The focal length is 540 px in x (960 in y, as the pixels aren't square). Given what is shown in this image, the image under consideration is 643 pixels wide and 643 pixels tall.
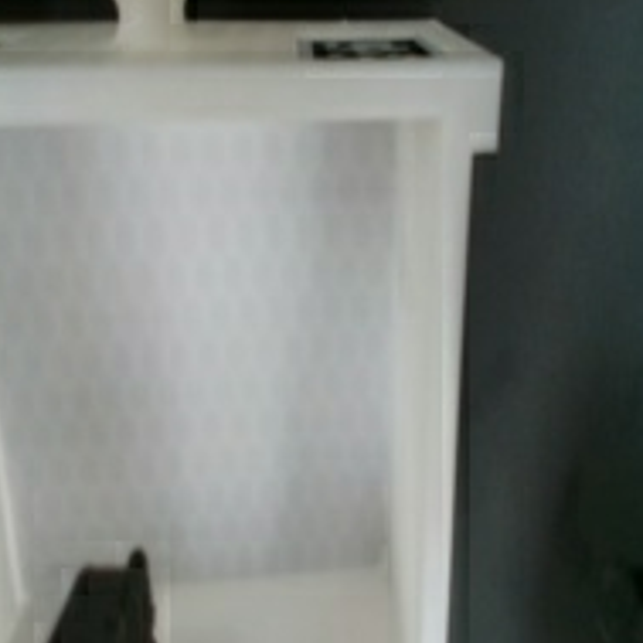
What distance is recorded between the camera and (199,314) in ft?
0.43

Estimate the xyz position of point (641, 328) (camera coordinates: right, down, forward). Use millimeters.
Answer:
(83, 1, 138)

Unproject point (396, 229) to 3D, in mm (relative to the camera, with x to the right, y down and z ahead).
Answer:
(18, -12, 128)

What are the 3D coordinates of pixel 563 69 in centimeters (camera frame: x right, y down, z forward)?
(5.6, -3.3, 12.3)

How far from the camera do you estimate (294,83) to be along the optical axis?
0.08 metres

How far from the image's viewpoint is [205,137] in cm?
12.2

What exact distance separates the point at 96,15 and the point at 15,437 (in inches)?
2.45

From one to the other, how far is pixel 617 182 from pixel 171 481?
0.390 ft

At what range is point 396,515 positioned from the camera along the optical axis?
5.50 inches

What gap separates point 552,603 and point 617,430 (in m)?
0.03

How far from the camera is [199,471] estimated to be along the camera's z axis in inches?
5.50

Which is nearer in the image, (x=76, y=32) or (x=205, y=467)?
(x=76, y=32)

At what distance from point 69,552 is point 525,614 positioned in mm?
126

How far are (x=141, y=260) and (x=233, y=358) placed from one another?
25 mm

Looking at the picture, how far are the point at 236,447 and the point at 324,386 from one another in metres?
0.02

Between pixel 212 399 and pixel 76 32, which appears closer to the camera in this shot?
pixel 76 32

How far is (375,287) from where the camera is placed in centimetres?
13.1

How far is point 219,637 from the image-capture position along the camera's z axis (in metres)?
0.14

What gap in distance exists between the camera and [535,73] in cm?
12.3

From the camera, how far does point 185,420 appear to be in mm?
137
